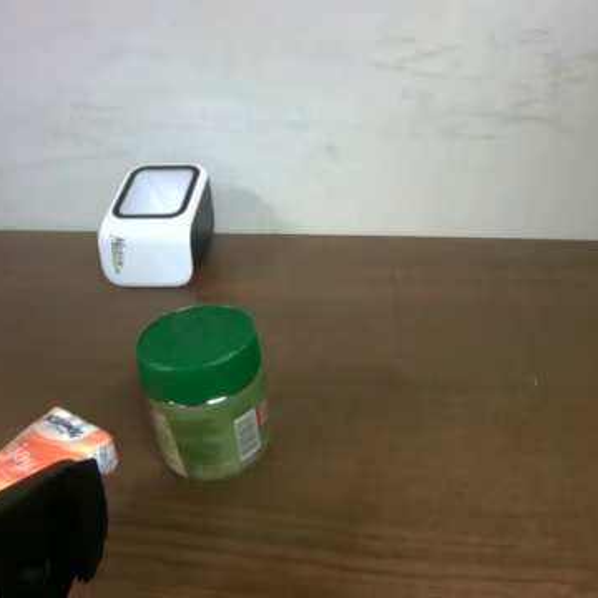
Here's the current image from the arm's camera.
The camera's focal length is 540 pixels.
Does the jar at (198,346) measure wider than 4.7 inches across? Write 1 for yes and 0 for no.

0

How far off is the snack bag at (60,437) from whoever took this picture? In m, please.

Roughly 0.306 meters

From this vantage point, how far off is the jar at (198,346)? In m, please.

Roughly 0.290 meters

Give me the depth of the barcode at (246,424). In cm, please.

Roughly 30.4 centimeters

